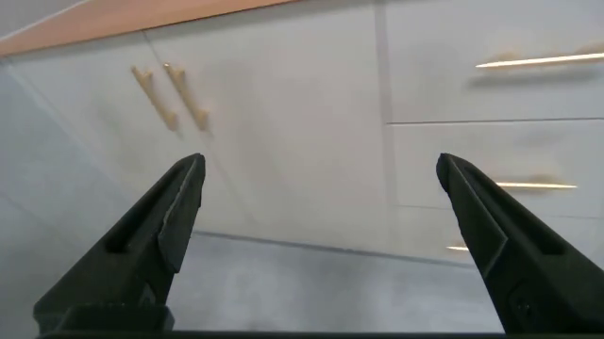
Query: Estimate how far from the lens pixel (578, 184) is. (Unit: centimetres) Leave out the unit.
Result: 52.0
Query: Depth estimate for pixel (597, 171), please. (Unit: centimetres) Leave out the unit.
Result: 49.4
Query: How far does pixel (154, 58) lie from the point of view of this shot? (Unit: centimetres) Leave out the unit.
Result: 57.1
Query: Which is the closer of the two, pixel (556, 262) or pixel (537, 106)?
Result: pixel (556, 262)
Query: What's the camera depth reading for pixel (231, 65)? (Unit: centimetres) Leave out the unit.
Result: 53.4
